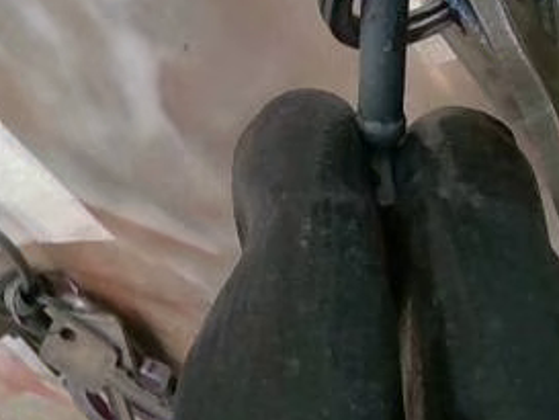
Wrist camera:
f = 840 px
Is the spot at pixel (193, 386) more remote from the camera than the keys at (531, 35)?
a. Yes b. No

b

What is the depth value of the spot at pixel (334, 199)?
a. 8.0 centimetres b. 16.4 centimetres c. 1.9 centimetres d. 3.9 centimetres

a

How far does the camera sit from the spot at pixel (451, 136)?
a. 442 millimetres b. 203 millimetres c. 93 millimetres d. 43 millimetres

c

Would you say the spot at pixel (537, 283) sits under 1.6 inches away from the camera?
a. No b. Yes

a

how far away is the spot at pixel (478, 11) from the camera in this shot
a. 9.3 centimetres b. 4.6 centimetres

a

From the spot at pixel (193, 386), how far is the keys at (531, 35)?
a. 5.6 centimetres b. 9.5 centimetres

a

